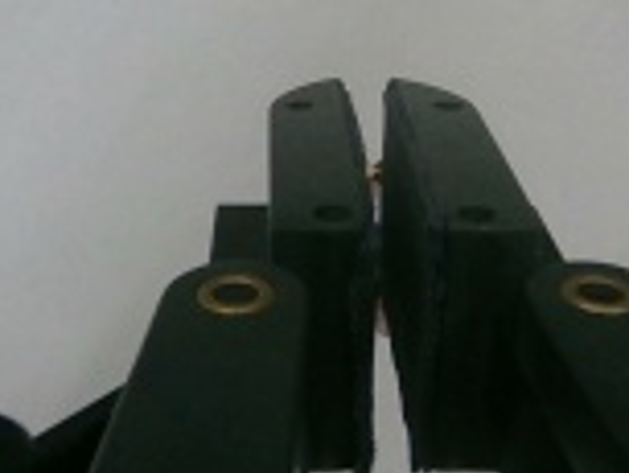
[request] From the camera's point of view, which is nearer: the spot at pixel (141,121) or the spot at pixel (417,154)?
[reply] The spot at pixel (417,154).
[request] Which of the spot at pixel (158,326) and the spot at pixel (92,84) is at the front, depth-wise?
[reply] The spot at pixel (158,326).
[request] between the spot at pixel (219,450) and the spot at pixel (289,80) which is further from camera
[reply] The spot at pixel (289,80).
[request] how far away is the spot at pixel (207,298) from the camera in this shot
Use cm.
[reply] 7.8 centimeters.
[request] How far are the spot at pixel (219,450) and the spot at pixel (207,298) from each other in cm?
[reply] 2.0 centimeters.
